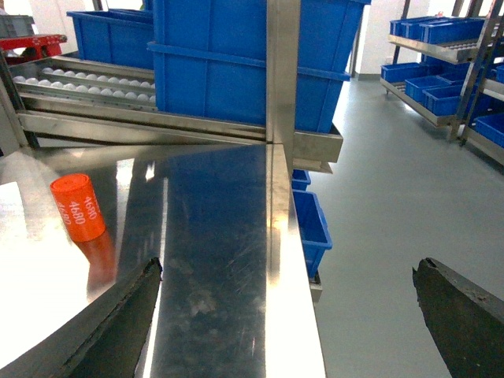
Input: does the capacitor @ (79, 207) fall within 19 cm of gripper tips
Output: No.
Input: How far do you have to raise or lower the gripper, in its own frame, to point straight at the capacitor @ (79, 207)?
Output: Down 14.4 cm.
